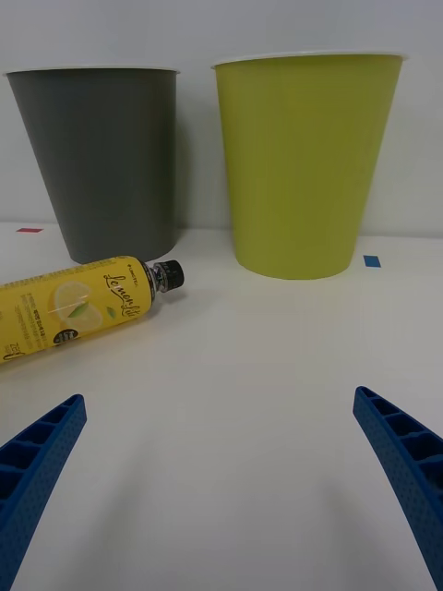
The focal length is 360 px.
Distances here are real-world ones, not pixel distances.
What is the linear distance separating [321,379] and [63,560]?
0.20 metres

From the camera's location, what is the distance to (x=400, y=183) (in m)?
0.53

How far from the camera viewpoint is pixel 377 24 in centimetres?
43.9

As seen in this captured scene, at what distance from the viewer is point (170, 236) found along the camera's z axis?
1.743 ft

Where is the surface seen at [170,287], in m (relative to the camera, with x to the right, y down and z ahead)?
(-0.052, -0.009, 0.376)

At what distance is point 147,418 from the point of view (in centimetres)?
25.5

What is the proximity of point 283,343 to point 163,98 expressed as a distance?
1.035ft

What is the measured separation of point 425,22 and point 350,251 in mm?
284

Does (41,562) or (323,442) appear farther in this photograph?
(323,442)

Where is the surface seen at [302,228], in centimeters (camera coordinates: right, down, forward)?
(9.1, -7.6, 40.4)

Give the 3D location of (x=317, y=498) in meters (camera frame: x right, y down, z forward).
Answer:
(0.055, 0.114, 0.202)

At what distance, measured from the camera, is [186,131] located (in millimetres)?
548

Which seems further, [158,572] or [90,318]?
[90,318]

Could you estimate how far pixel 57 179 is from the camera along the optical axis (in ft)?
1.43

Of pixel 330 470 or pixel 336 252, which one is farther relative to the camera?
pixel 336 252

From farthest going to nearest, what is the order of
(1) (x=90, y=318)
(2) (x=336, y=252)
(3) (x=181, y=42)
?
(3) (x=181, y=42) > (2) (x=336, y=252) > (1) (x=90, y=318)

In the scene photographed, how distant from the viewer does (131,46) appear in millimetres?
506

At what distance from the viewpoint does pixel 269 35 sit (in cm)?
46.6

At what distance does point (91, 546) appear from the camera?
183 millimetres

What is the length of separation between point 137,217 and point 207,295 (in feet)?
0.48

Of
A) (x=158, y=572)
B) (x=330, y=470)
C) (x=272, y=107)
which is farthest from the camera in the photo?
(x=272, y=107)

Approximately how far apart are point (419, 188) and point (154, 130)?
0.38m

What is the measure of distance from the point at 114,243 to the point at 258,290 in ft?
0.65
